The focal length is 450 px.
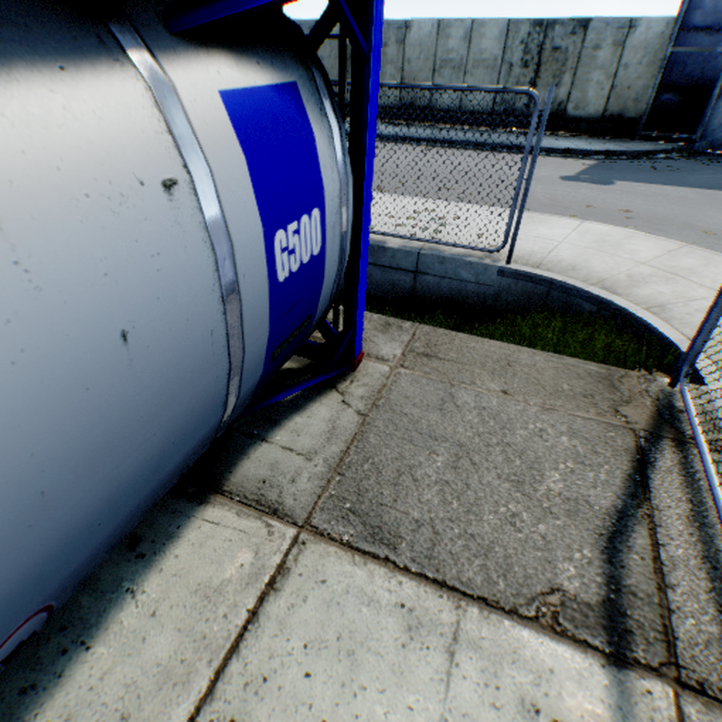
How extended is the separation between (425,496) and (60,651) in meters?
2.26

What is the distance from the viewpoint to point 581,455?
362 centimetres

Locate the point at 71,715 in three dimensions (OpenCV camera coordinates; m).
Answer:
(-1.34, 1.63, 2.02)

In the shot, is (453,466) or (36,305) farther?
(453,466)

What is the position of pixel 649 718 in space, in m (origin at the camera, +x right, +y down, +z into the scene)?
(1.33, 1.66, 2.25)

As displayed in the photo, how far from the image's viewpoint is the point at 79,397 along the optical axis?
56.3 inches

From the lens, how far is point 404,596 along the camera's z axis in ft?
8.57

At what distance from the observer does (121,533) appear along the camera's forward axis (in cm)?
203

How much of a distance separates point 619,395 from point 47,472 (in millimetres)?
4385

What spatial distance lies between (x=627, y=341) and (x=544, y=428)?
7.31ft

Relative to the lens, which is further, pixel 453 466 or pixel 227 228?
pixel 453 466

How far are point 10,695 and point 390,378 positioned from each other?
10.7ft

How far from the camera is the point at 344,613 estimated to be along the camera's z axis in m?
2.51

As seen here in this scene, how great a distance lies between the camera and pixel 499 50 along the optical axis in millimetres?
16278

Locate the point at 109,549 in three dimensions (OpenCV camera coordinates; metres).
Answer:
(-1.16, 0.87, 2.02)

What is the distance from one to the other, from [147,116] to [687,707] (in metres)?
3.51

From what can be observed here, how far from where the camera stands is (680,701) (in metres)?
2.32

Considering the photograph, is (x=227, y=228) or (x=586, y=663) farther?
(x=586, y=663)

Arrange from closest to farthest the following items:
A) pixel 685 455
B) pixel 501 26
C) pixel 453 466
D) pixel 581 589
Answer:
pixel 581 589, pixel 453 466, pixel 685 455, pixel 501 26

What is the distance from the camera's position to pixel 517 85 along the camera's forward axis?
655 inches

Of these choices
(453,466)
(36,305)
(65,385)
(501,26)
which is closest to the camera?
(36,305)

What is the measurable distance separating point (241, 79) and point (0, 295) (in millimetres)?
1561

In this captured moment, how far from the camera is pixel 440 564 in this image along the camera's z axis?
9.15ft
